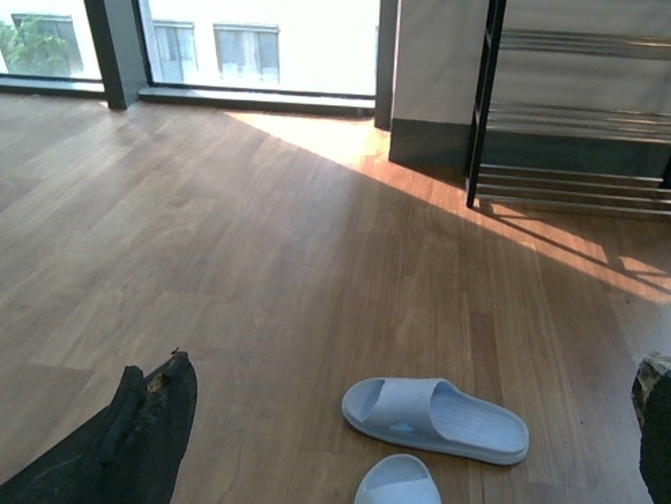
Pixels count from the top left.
<question>I need the actual distance from the surface at x=147, y=445 to the surface at x=317, y=442, not the on-screen one.</question>
<answer>About 630 mm</answer>
<question>Q: distance between the surface at x=559, y=266 and the surface at x=200, y=147?</question>
<answer>About 986 mm</answer>
<question>depth of the surface at x=95, y=450</question>
<answer>About 73 mm</answer>
<question>From the viewpoint of this shot, is the surface at x=559, y=266 under 2000 mm away? (yes/no)</question>
<answer>Yes</answer>
<question>The surface at x=95, y=450 from the surface at x=358, y=288, distance?</question>
<answer>About 864 mm</answer>
<question>What distance separates the surface at x=358, y=288 from the camera?</question>
<answer>About 932 mm</answer>
<question>Is the separation between the surface at x=458, y=227 and the camera under 470 mm? (yes/no)</question>
<answer>No</answer>
